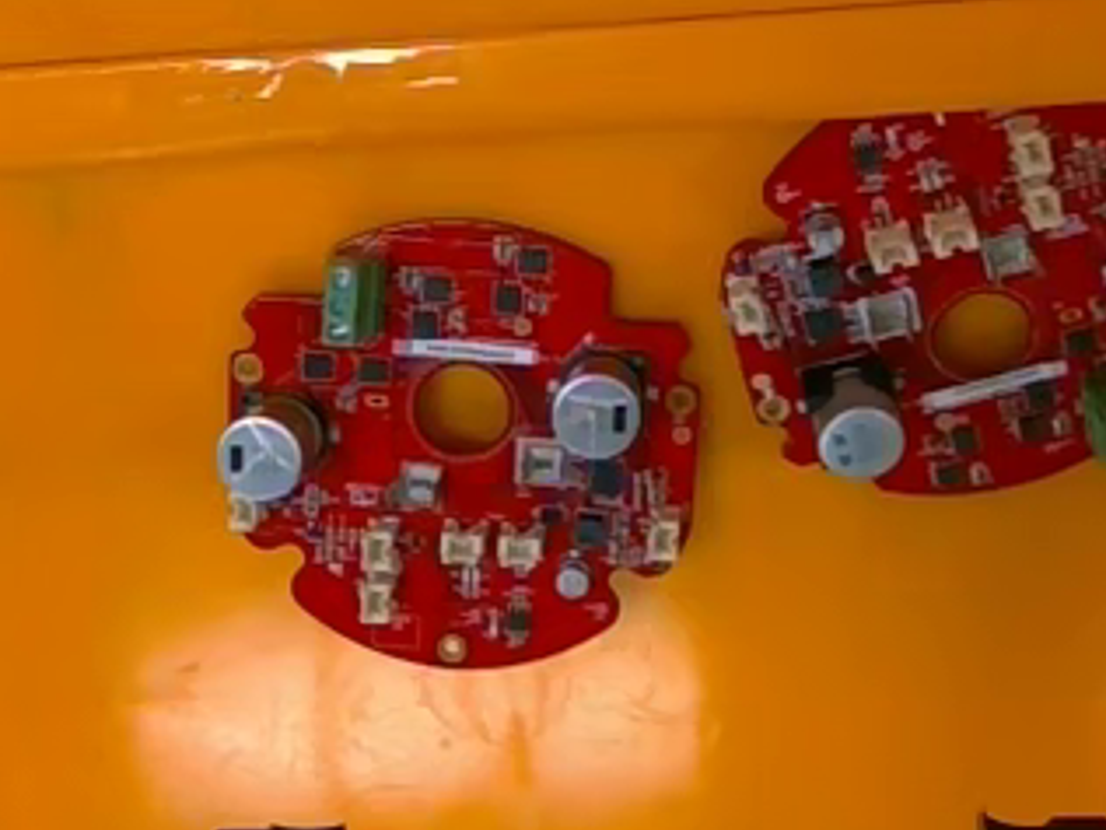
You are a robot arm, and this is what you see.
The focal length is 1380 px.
The spare circuit boards is approximately 8.7 cm in width.
The z-distance from the camera to the spare circuit boards is 27.2 cm.
